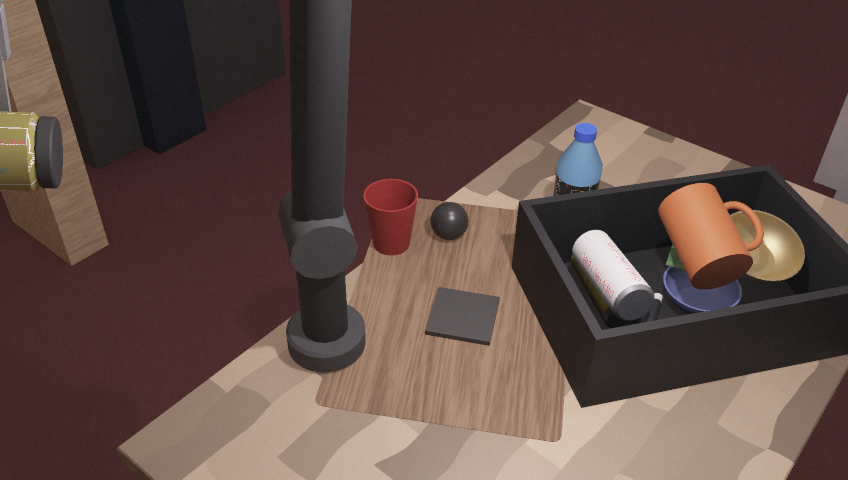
(1) What distance is the jar at pixel column 30, row 152 from the camera at?
A. 75.2 cm B. 38.4 cm C. 19.6 cm
Solution: A. 75.2 cm
(2) Give me the depth of the tile at pixel column 463, row 316.
A. 110.6 cm B. 65.7 cm
Solution: A. 110.6 cm
(3) Length of the straight line joining point column 530, row 233 and the jar at pixel column 30, row 152?
A. 86.4 cm B. 176.9 cm C. 60.4 cm D. 123.7 cm
Solution: C. 60.4 cm
